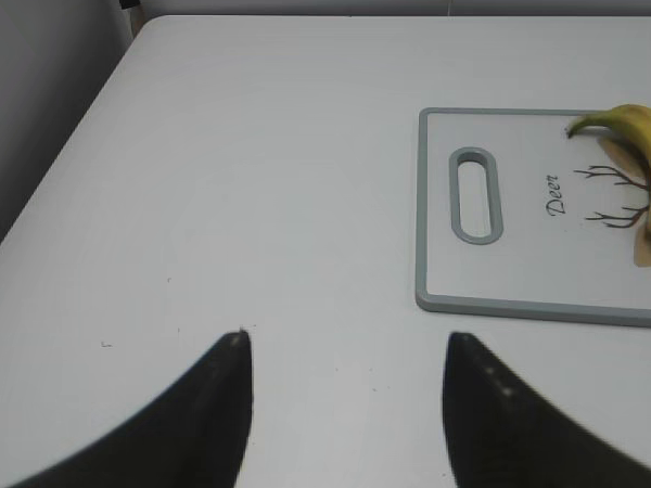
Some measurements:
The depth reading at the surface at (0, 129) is fifty-three centimetres.
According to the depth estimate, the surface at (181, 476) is eight centimetres from the camera.
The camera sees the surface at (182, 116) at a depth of fifty-six centimetres.
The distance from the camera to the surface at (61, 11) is sixty centimetres.
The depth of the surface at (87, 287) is forty-three centimetres.
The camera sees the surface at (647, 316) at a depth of thirty-seven centimetres.
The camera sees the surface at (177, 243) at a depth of forty-five centimetres.
